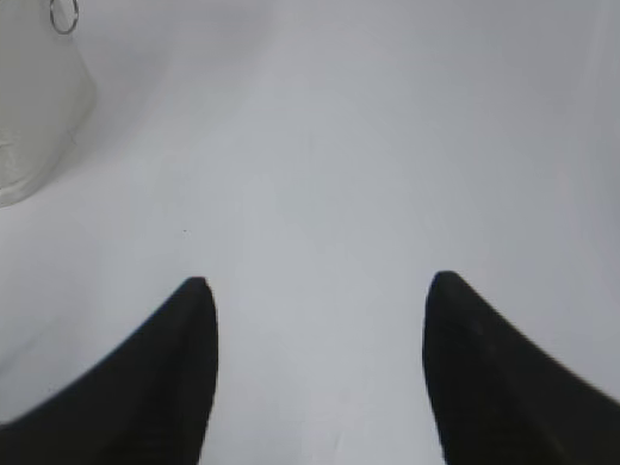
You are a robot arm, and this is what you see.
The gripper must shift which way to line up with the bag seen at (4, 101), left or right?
left
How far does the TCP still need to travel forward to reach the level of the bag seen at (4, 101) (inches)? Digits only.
10.2
